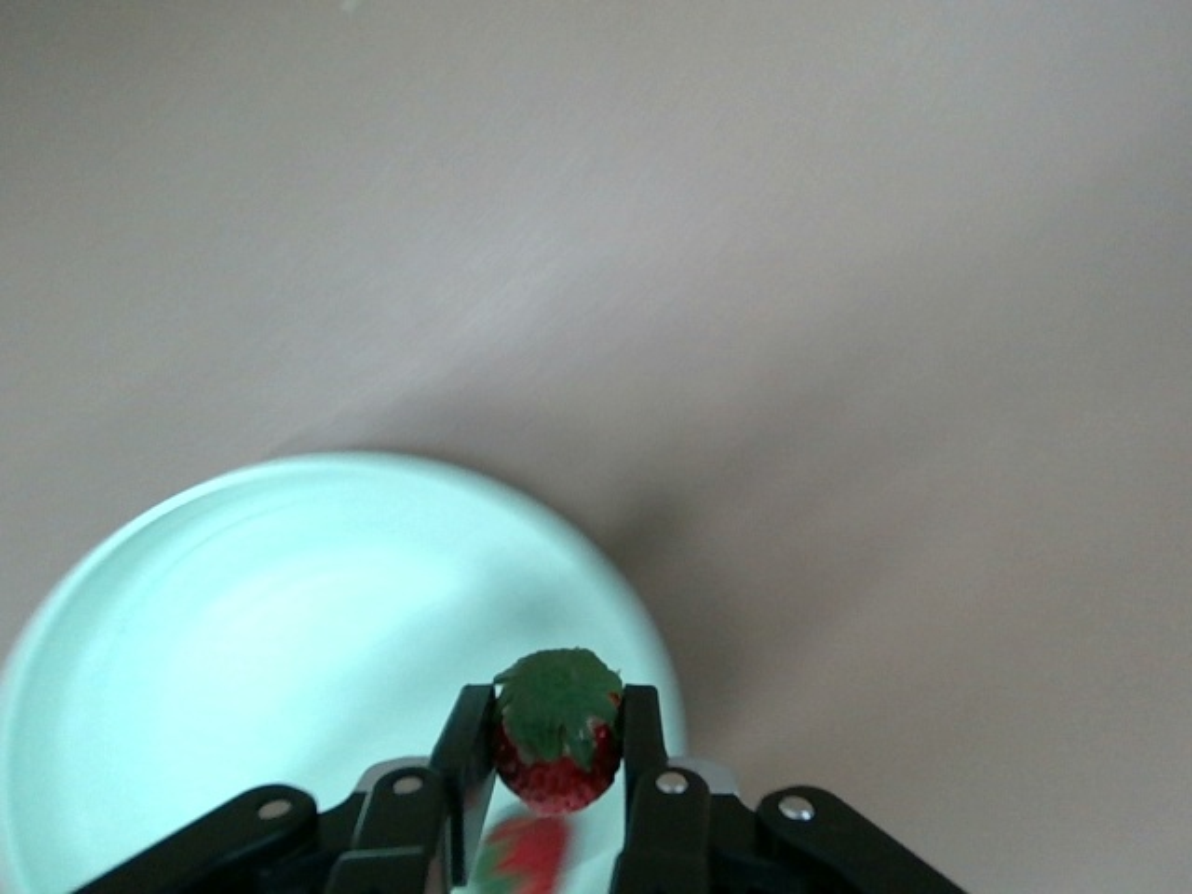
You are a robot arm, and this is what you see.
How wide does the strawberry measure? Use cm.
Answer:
Approx. 2.5cm.
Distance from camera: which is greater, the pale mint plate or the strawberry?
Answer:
The pale mint plate.
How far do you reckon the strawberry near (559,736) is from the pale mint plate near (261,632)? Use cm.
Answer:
Approx. 13.5cm.
